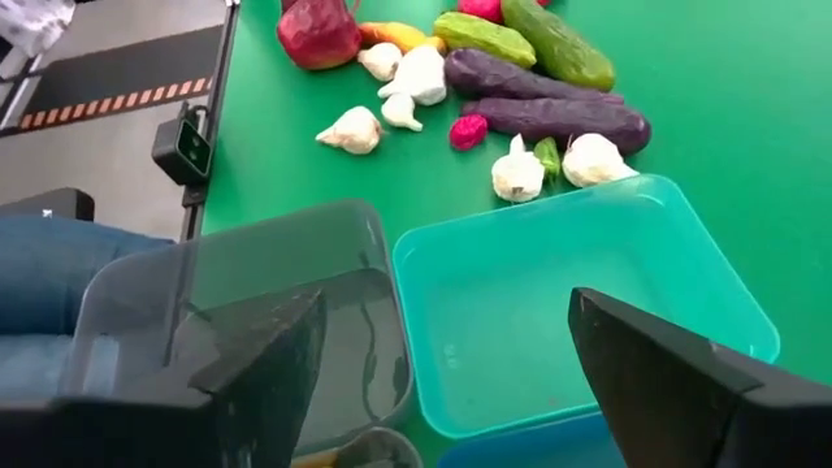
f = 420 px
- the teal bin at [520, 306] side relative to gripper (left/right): right
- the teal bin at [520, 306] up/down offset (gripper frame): 10.0 cm down
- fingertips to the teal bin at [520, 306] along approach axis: 17.4 cm
